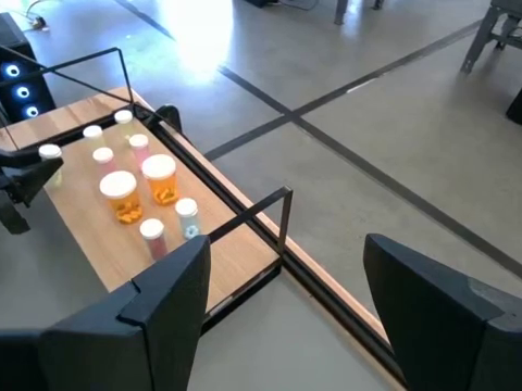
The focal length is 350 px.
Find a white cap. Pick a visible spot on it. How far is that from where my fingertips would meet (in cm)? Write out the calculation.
Where the fingertips would meet: at (293, 255), depth ≈ 10.9 cm
White cap: at (117, 184), depth ≈ 45.7 cm
Forward = object depth - fingertip depth = 45.7 - 10.9 = 34.8 cm
Right of the fingertips ≈ -19.3 cm
Down from the fingertips ≈ -3.3 cm
Total distance = √(forward² + right² + down²) = √(34.8² + (-19.3)² + (-3.3)²) = 39.9 cm
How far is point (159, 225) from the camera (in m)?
0.422
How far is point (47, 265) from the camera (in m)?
0.503
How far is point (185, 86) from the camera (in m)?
2.401
